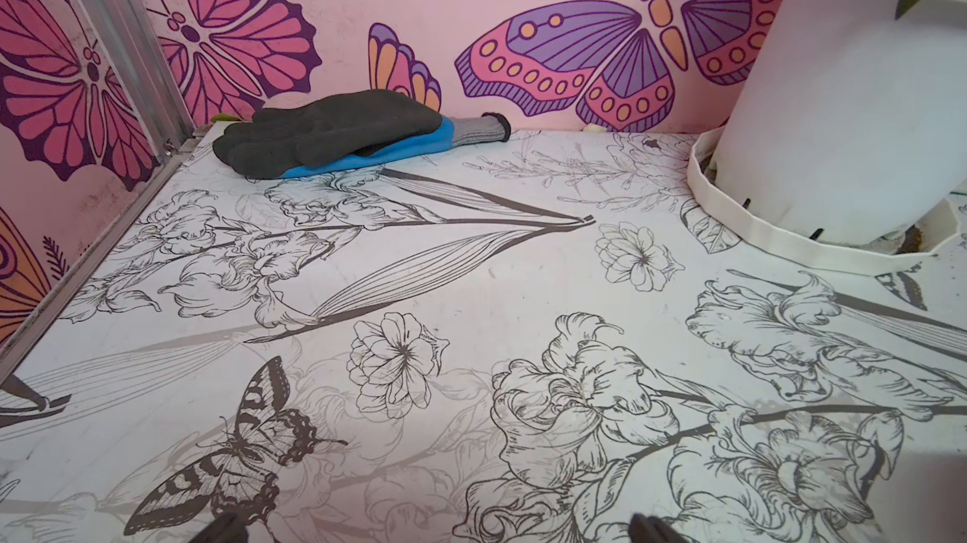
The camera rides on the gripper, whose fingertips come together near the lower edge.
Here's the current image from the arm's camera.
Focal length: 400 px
Operator: How far are the fingers' ends from the plant pot @ (877, 104)?
Robot: roughly 31 centimeters
